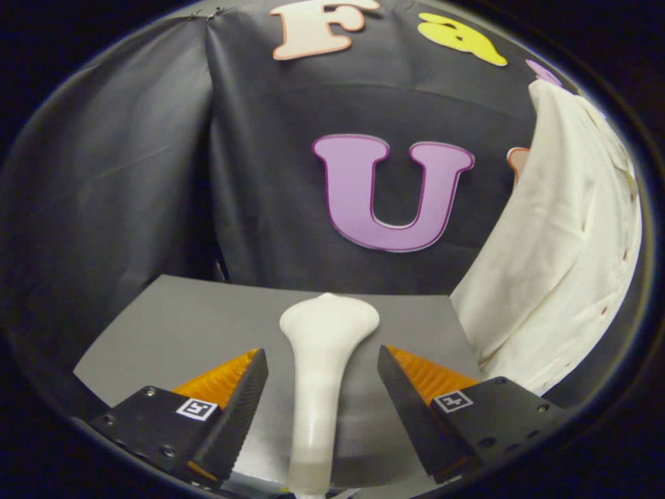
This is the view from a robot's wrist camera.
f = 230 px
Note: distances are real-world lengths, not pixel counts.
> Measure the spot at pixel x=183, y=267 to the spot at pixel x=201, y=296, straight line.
19.9 cm
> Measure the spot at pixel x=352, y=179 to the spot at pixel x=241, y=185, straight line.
24.2 cm
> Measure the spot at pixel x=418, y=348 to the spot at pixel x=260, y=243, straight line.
43.8 cm
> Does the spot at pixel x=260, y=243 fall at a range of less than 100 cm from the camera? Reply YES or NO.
YES
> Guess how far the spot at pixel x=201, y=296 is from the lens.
29.2 cm
